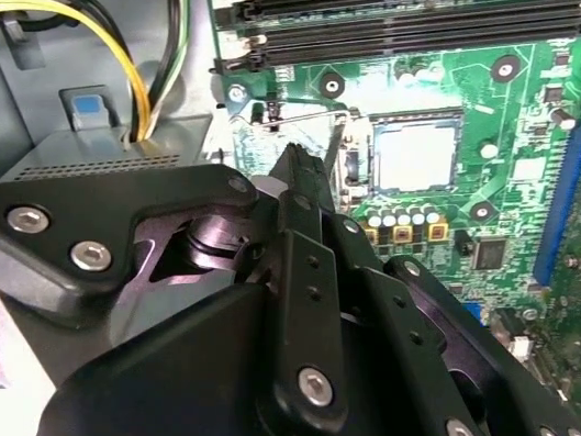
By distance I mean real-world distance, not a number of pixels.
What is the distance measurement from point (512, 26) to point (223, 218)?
0.150m

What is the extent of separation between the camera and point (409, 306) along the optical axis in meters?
0.097

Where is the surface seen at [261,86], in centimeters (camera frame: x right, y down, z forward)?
(-1.3, -6.0, 19.6)

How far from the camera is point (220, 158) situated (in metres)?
0.224

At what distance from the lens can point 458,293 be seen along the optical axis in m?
0.266

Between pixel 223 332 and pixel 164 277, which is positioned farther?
pixel 164 277

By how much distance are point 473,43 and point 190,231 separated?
0.146 m

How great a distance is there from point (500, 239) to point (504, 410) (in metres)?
0.171

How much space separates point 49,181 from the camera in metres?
0.079

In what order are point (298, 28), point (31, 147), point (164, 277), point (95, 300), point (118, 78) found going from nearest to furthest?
point (95, 300)
point (164, 277)
point (298, 28)
point (118, 78)
point (31, 147)

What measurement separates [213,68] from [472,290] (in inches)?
7.70

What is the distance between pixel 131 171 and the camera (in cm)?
9.5

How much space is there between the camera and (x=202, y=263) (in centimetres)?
11.1

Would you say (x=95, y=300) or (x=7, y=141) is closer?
(x=95, y=300)

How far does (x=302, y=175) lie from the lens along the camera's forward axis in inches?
5.61

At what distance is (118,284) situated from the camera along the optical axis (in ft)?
0.227

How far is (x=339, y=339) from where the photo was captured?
0.076 m

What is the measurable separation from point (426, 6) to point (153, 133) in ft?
0.435

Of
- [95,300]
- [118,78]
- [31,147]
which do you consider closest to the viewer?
[95,300]

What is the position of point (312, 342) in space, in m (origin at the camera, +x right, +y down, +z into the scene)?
(0.004, 0.020, 0.072)

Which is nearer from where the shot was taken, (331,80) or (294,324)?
(294,324)

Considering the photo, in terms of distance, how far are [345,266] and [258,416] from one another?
2.10 inches

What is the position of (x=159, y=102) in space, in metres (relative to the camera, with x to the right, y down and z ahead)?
(-0.058, -0.051, 0.189)
